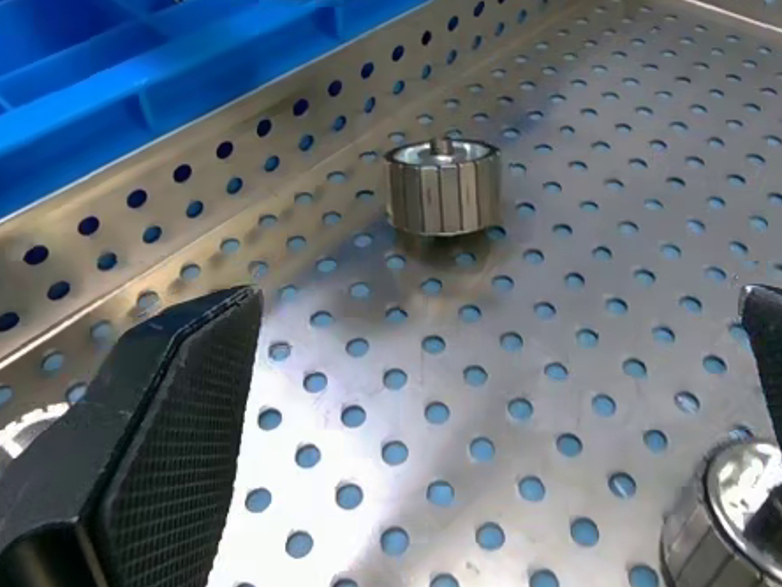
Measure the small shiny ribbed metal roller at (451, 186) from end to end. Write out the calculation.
True size ≈ 3.2 cm
Opposite edges: (390, 186), (499, 186)
Size in the image = 499 - 390 = 109 px
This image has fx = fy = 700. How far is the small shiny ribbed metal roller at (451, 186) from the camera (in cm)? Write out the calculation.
Depth = focal length * true size / size in the image = 700 * 3.2 / 109 = 20.6 cm
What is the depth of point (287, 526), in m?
0.156
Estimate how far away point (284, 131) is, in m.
0.229
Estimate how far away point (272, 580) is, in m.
0.147
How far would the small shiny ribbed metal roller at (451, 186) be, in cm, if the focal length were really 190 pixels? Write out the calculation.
Depth = focal length * true size / size in the image = 190 * 3.2 / 109 = 5.6 cm
